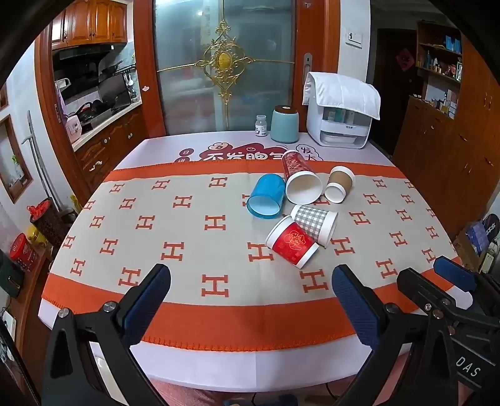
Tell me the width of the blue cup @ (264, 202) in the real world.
Roughly 71 mm
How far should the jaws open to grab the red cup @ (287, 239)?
Roughly 82 mm
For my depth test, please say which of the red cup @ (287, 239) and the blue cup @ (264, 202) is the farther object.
The blue cup
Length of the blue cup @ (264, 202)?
Roughly 112 mm
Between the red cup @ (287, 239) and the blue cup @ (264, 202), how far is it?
Roughly 121 mm
